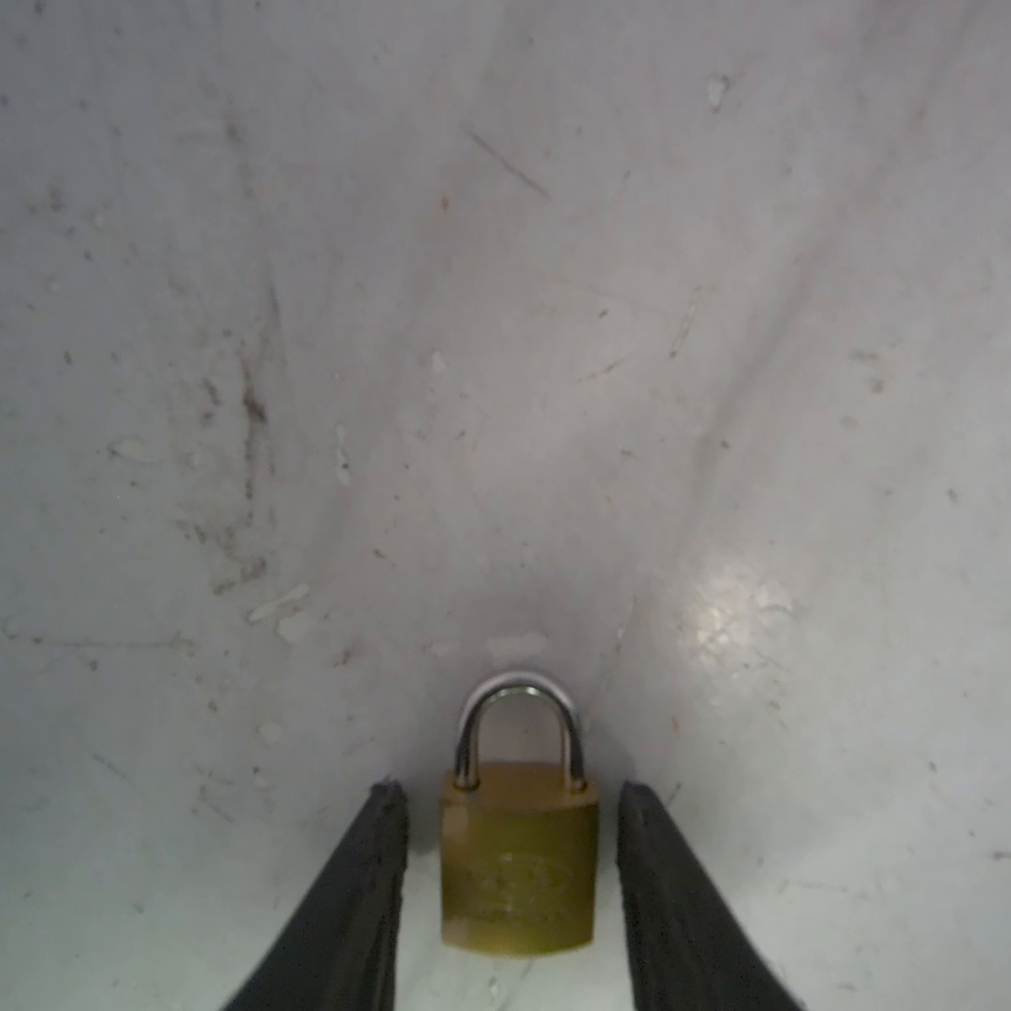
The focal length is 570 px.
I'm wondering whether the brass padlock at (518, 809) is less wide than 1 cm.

no

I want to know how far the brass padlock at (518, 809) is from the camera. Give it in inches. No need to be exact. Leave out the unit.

3

